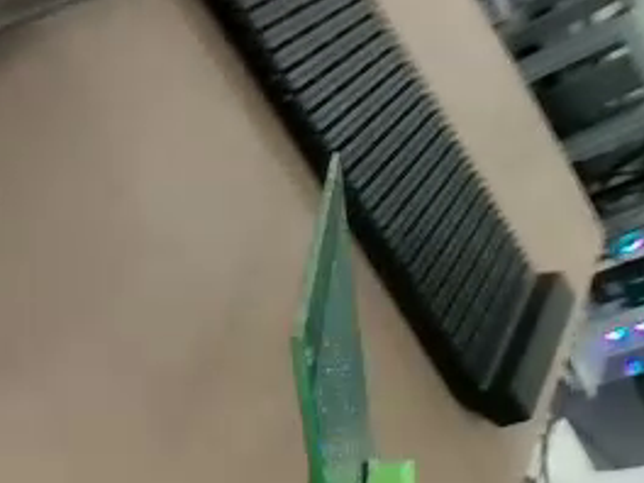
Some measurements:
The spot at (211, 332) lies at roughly 47.9 cm from the camera.
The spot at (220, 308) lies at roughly 49.0 cm from the camera.
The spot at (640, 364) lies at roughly 289.8 cm from the camera.
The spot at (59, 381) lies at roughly 39.3 cm from the camera.
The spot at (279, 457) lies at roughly 48.8 cm from the camera.
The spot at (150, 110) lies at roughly 49.6 cm from the camera.
